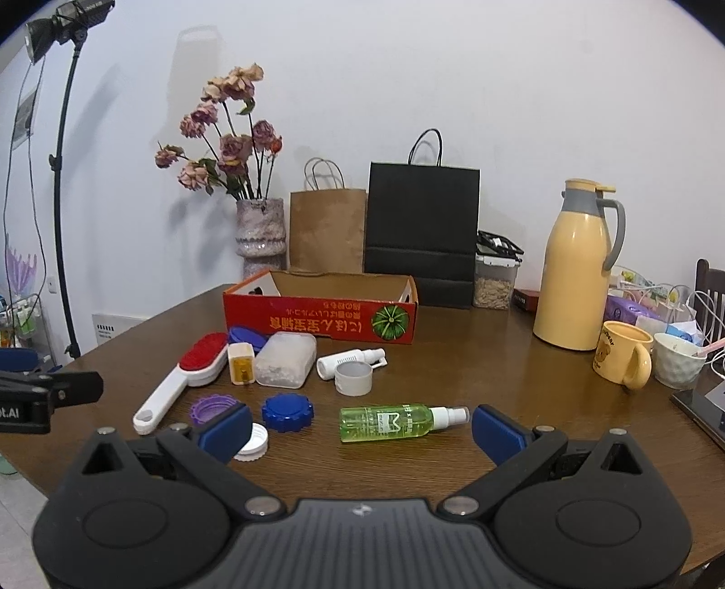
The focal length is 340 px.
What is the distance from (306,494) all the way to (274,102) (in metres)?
0.973

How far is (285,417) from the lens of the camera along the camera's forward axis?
0.322 meters

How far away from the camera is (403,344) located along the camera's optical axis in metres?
0.556

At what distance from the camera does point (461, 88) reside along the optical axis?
2.316ft

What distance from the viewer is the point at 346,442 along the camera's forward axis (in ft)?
1.036

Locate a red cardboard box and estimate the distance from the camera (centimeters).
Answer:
(317, 317), 55.1 centimeters

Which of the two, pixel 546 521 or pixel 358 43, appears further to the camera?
pixel 358 43

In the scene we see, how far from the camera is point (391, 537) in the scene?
0.157 ft

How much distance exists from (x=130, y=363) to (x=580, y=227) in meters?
0.794

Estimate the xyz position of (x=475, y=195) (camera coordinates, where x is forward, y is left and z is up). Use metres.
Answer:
(0.696, -0.253, 0.299)

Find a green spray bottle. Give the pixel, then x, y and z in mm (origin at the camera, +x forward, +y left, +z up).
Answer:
[399, 422], at (309, -33, -90)

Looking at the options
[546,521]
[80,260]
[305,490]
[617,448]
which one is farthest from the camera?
[80,260]

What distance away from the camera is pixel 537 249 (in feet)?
2.697

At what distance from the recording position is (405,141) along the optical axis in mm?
783

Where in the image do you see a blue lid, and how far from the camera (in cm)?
[288,410], 33.2 cm

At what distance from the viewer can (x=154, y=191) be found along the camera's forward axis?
0.924 metres

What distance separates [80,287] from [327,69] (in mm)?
1346

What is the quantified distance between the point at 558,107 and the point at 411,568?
1.049 metres

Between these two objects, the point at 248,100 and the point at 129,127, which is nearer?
the point at 248,100

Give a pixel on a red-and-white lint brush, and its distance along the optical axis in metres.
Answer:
[181,381], 0.365 metres

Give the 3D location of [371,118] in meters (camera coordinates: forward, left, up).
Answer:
(0.773, -0.019, 0.556)
